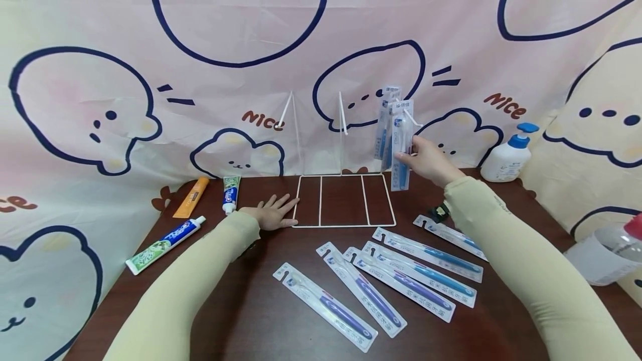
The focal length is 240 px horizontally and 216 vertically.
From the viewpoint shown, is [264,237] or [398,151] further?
[264,237]

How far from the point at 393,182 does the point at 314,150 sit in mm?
268

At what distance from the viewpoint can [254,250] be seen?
542 mm

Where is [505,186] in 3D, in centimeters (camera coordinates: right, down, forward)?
(49.3, 1.6, 66.4)

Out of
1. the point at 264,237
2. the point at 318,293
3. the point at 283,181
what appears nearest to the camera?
the point at 318,293

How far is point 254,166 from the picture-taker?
70.7cm

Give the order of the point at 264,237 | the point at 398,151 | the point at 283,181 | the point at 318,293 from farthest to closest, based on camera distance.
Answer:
the point at 283,181, the point at 264,237, the point at 398,151, the point at 318,293

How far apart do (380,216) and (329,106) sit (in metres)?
0.327

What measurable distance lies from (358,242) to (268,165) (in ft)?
1.167

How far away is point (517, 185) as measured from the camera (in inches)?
26.43

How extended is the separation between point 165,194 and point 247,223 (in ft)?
1.199

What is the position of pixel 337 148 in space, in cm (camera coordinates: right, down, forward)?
(3.0, -10.5, 69.6)

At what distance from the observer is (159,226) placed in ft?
1.969

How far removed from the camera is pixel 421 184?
686mm

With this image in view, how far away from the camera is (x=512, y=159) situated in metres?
0.626

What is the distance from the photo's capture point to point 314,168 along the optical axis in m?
0.736

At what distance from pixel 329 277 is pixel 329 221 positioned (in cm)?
15.3

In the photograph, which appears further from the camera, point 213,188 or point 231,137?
point 213,188

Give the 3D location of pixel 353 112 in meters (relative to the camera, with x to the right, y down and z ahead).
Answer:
(0.069, -0.202, 0.632)

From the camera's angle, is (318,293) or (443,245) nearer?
(318,293)

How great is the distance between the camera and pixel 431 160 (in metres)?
0.423

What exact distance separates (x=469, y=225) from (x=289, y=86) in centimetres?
47.1

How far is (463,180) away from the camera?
0.387 meters
